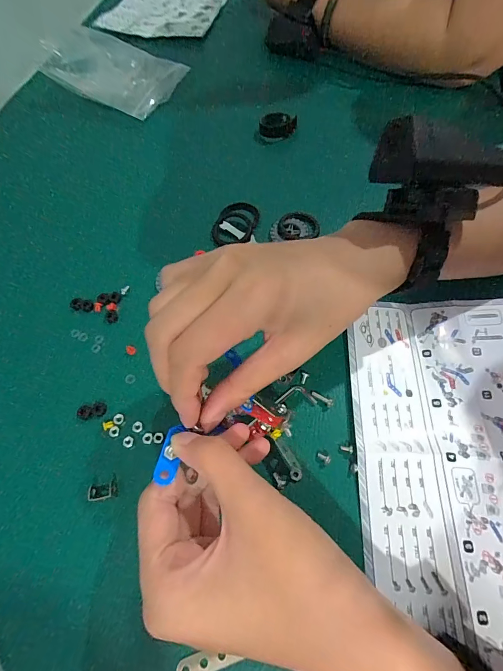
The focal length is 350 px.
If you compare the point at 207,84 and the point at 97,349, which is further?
the point at 207,84

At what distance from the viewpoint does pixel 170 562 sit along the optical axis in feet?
0.451

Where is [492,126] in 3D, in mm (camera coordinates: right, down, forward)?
(315, -273, 455)

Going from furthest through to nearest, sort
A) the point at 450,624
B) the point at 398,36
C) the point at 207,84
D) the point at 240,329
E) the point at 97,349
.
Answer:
the point at 207,84 → the point at 398,36 → the point at 97,349 → the point at 450,624 → the point at 240,329

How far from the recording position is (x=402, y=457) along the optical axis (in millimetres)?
218

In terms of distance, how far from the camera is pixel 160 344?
15.4 cm

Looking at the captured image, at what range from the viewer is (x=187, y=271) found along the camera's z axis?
171 millimetres

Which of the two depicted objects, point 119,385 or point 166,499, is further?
point 119,385

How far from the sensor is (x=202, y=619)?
12.8 cm

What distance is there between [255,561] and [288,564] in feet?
0.041

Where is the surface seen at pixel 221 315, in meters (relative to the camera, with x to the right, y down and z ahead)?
(-0.012, -0.008, 0.142)

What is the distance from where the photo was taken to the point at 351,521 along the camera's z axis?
20.9 cm

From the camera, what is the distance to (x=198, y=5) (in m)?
0.558

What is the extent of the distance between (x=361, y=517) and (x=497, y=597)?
0.076 m

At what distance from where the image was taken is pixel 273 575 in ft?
0.422

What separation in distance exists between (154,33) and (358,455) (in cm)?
64.5

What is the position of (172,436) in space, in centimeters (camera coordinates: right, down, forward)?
(-3.9, 4.9, 17.1)

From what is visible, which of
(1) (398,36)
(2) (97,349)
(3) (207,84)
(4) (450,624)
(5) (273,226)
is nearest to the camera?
(4) (450,624)

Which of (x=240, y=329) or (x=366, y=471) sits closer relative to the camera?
(x=240, y=329)

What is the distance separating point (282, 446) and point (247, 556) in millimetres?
100

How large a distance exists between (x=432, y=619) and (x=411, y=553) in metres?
0.030

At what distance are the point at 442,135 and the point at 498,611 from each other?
0.523 m

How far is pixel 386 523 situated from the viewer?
207 millimetres
